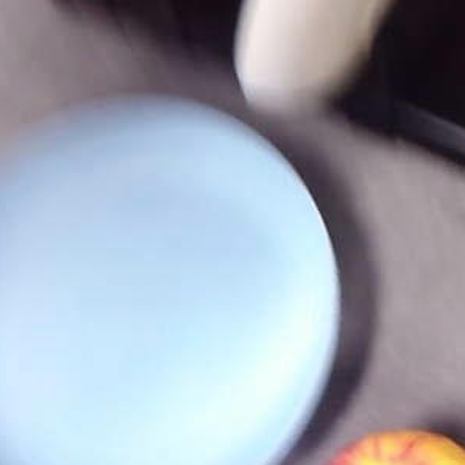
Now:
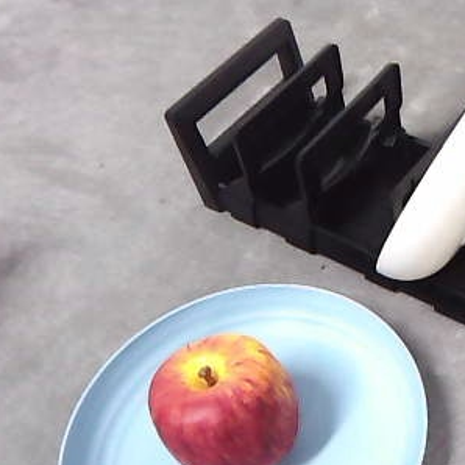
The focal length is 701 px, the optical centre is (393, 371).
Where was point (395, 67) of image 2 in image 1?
out of view
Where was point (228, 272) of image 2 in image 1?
[83, 83]
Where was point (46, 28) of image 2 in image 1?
out of view
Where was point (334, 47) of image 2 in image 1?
out of view
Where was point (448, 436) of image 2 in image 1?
[371, 296]
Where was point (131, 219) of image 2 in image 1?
out of view
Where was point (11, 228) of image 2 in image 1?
out of view
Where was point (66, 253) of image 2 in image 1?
out of view
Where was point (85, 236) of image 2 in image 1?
out of view
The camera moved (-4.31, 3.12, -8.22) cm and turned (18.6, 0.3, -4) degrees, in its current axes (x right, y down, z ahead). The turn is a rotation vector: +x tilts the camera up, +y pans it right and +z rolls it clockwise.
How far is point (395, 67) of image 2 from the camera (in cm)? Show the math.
In image 1: out of view, so can't triangulate
Depth ≈ 43.8 cm
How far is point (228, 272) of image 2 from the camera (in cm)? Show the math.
In image 1: (83, 83)
Lens distortion: small
Without the rotation = (83, 83) rotated by (-18.6, -0.3, 4) degrees = (114, 306)
Disparity in x = 114 − 228 = -114 px
Pixels from centre = 114 − 393 = -279 px
Depth = (focal length × move right − pixels from centre × move ahead) ÷ disparity = (701 × (-4.31) − (-279) × (-8.22)) ÷ (-114) = (-3021.31 − 2293.38) ÷ (-114) = -5314.69 ÷ (-114) = 46.6 cm
